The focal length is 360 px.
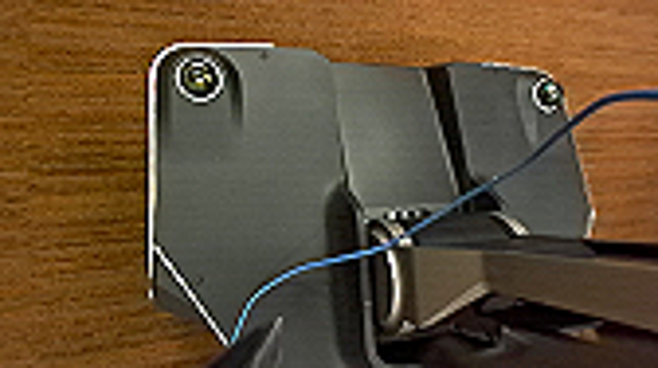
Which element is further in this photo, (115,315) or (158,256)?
(115,315)

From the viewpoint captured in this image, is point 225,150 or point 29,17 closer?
point 225,150

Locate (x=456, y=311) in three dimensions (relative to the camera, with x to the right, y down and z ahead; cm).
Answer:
(11.2, 11.2, 31.2)

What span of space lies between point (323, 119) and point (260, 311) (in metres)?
0.250

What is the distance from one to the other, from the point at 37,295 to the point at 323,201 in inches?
19.13

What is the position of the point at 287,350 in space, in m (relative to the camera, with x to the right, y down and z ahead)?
(-0.045, 0.182, 0.388)

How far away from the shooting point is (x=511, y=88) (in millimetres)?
592

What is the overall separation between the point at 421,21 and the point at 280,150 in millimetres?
422

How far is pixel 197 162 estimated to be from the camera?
0.415 meters

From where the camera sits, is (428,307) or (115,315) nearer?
(428,307)

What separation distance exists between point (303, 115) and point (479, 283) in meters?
0.292

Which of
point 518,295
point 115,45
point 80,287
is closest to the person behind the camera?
point 518,295

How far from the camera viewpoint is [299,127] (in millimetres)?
460

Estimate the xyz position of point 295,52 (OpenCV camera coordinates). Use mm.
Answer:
(-45, -180, 484)

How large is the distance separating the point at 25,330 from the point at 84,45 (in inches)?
15.66

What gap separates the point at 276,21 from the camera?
0.569 m

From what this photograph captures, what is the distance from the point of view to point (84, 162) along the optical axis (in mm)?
614

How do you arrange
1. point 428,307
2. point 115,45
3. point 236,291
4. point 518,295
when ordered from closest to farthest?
1. point 518,295
2. point 428,307
3. point 236,291
4. point 115,45

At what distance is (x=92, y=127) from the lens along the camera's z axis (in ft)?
1.957

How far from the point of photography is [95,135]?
60.5 cm

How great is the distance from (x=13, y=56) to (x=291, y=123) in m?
0.415

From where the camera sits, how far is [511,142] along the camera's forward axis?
0.566m

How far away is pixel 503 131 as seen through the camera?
56.7 cm
